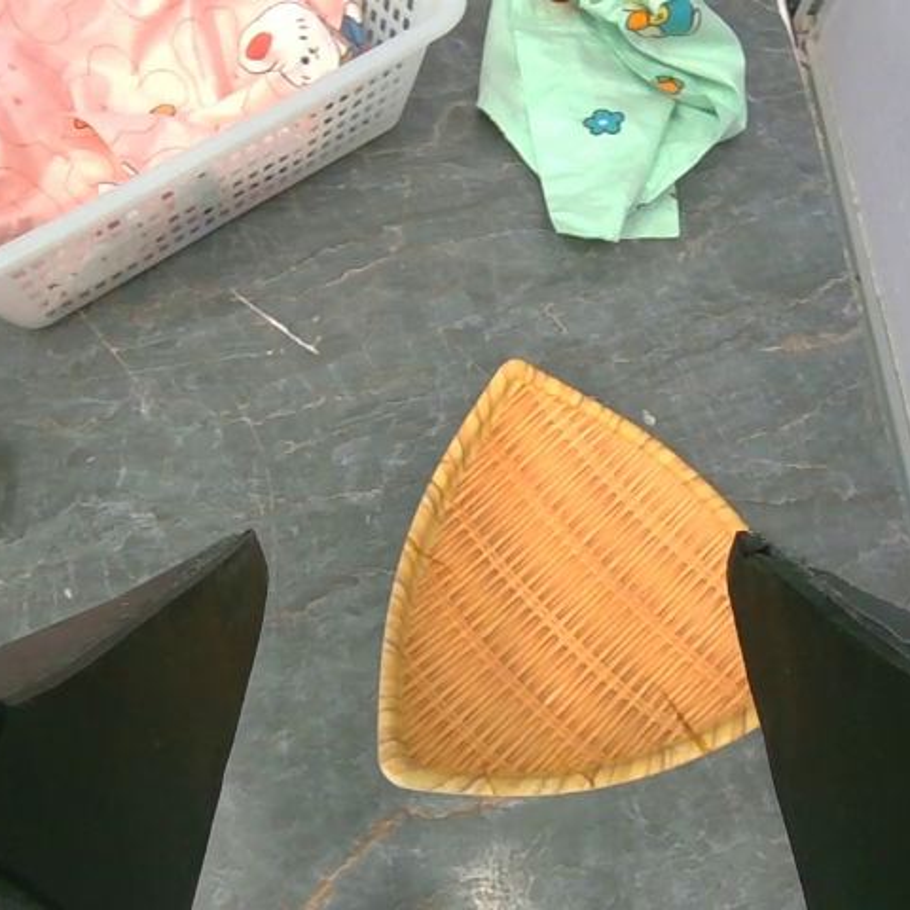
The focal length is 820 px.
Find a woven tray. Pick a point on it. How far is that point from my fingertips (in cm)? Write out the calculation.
Where the fingertips would meet: at (495, 550), depth ≈ 15.0 cm
Woven tray: at (560, 662), depth ≈ 42.1 cm
Ahead = object depth − fingertip depth = 42.1 − 15.0 = 27.1 cm
Right of the fingertips ≈ 3.0 cm
Down from the fingertips ≈ 8.9 cm
Straight-line distance = √(ahead² + right² + down²) = √(27.1² + 3.0² + 8.9²) = 28.7 cm
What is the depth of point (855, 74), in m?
0.607
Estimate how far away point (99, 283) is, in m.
0.466
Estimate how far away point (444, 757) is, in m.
0.364
